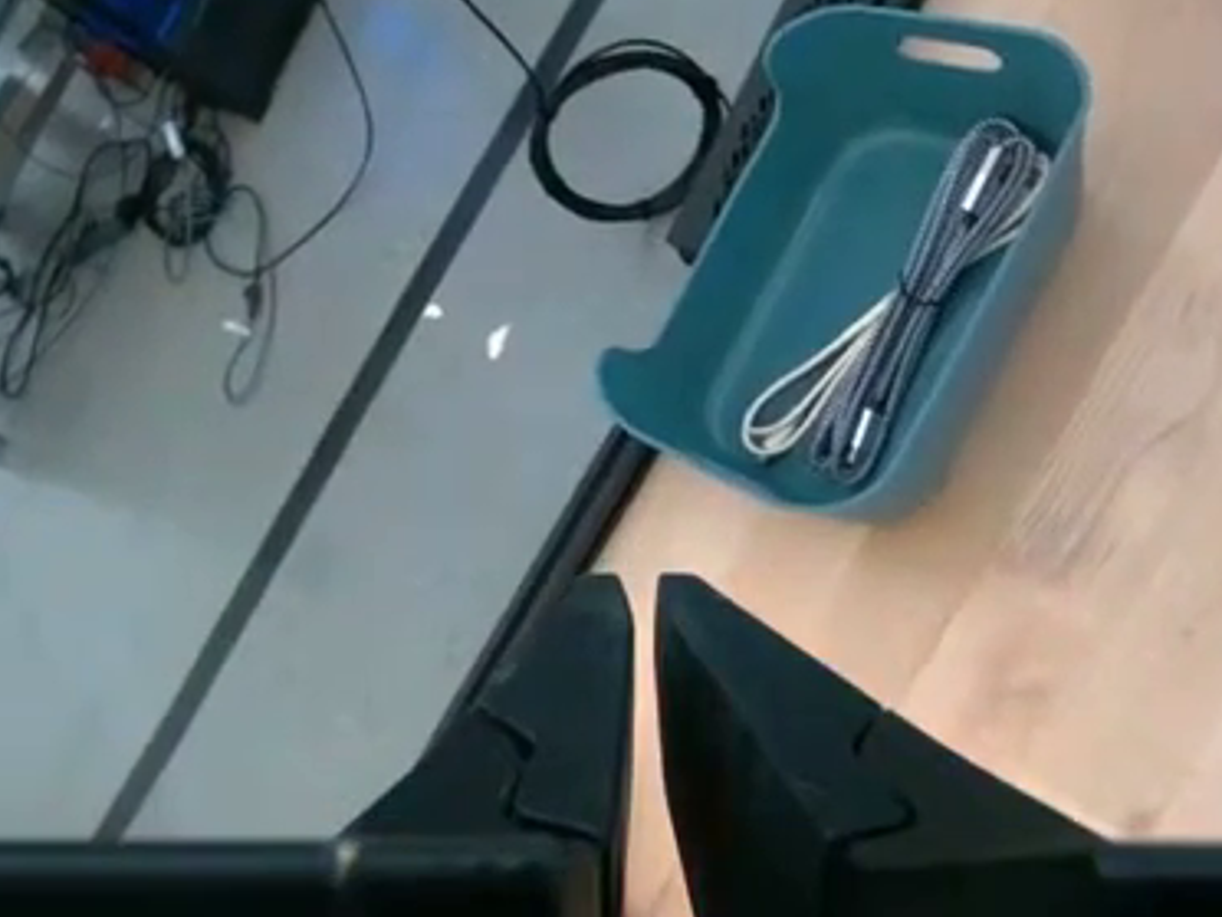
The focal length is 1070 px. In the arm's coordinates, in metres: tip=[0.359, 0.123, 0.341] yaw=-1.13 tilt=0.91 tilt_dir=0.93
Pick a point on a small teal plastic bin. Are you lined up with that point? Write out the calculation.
Small teal plastic bin: pixel (803, 254)
Going straight down, the gripper lands at: (1071, 818)
Error right in the image ≈ -0.068 m
Error up in the image ≈ 0.257 m
Image right, in the arm's axes = (cos(yaw), sin(yaw)) = (cos(-1.13), sin(-1.13)) = (0.427, -0.904)
Image up, in the arm's axes = (-sin(yaw), cos(yaw)) = (0.904, 0.427)
Move = error right * image right + error up * image up = -0.068 * (0.427, -0.904) + 0.257 * (0.904, 0.427) = (0.203, 0.171) m
Target = tip + move = (0.359, 0.123) + (0.203, 0.171) = (0.562, 0.294) m
Distance to move = sqrt(0.203^2 + 0.171^2) = 0.265 m
Lined up (within 0.02 m)? 0.265 >= 0.02, so no
